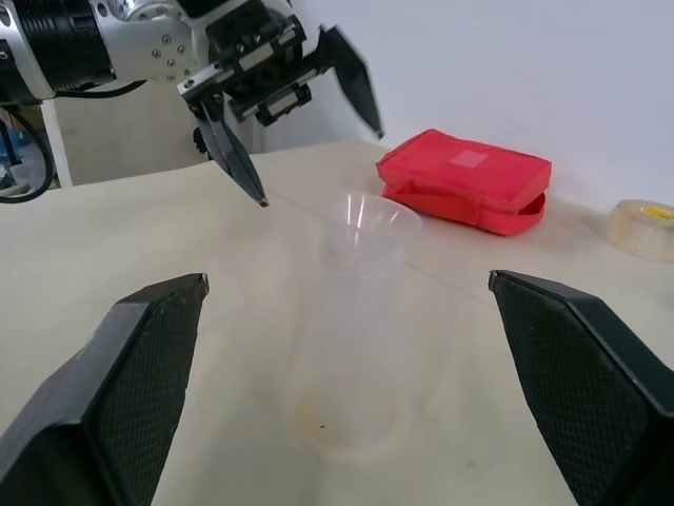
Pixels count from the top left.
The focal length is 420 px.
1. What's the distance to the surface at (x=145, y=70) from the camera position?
28.9 cm
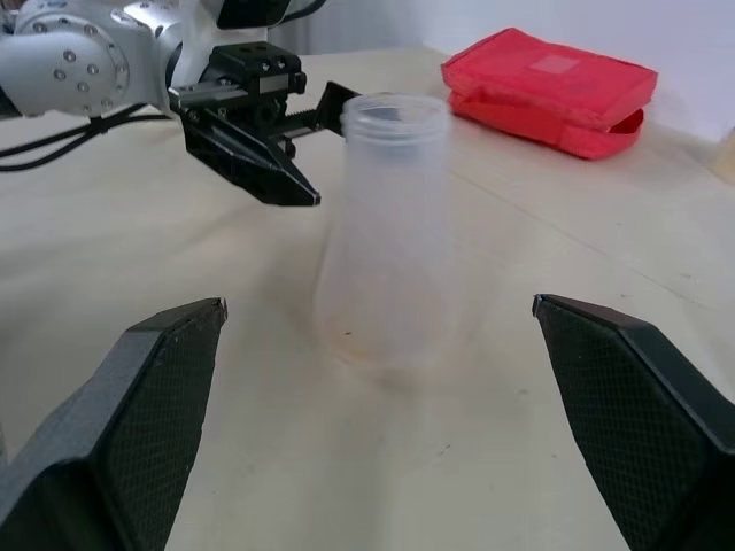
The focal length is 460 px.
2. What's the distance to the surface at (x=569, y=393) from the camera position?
8.7 cm
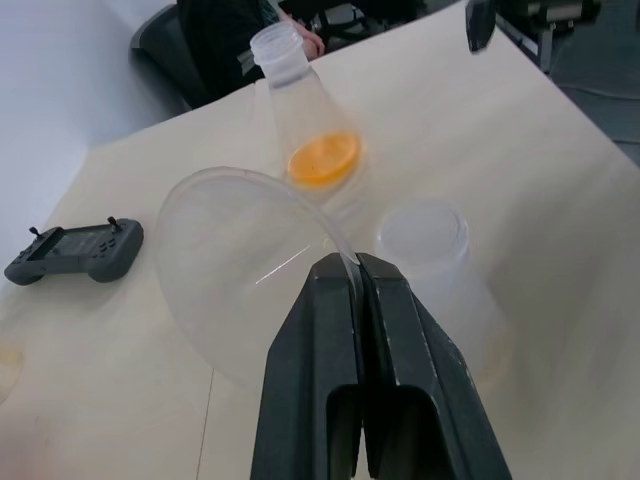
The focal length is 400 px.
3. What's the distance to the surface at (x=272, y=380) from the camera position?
6.1 cm
